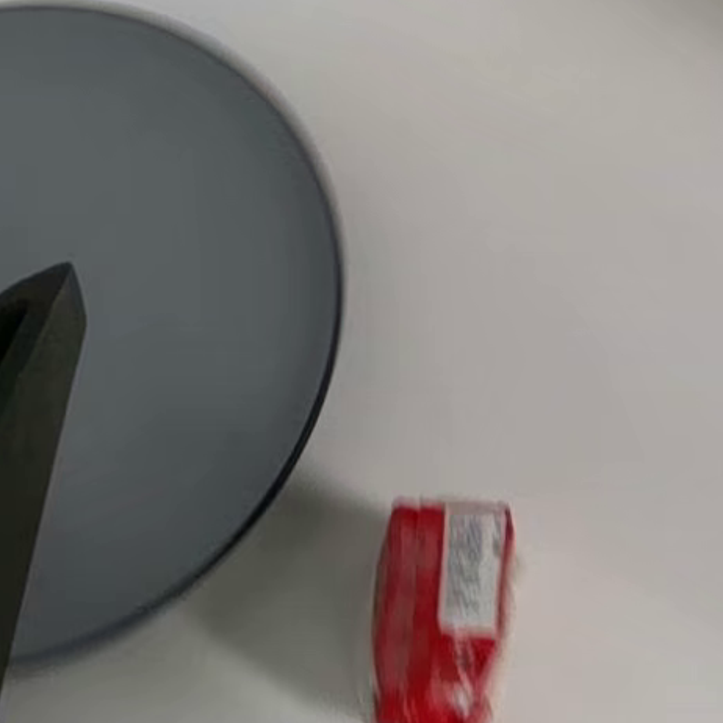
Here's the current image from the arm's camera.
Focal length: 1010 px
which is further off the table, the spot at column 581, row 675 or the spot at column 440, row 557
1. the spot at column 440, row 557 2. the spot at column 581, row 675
1. the spot at column 440, row 557

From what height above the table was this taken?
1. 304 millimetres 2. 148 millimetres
1. 304 millimetres

